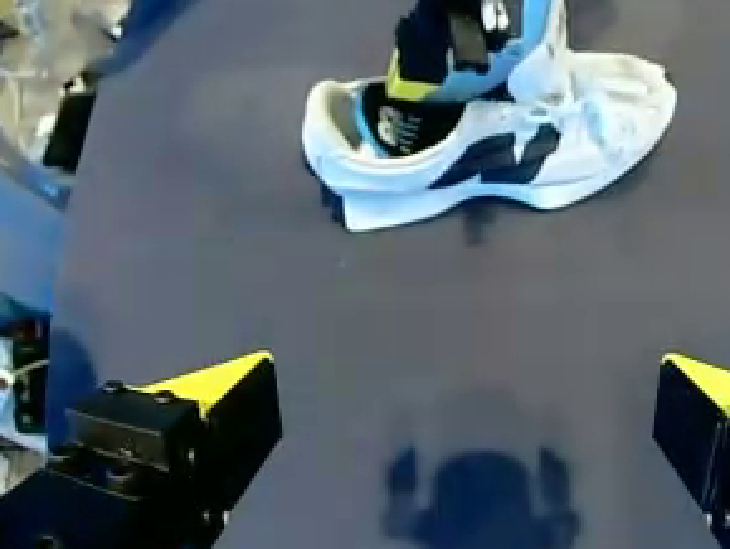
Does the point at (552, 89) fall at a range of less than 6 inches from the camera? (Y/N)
N
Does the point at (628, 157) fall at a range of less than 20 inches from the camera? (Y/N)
Y
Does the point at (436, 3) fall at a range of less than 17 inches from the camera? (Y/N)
Y
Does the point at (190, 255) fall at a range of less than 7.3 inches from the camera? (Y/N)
N
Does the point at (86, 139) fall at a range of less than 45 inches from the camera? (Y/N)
Y
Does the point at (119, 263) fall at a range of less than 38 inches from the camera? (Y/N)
Y
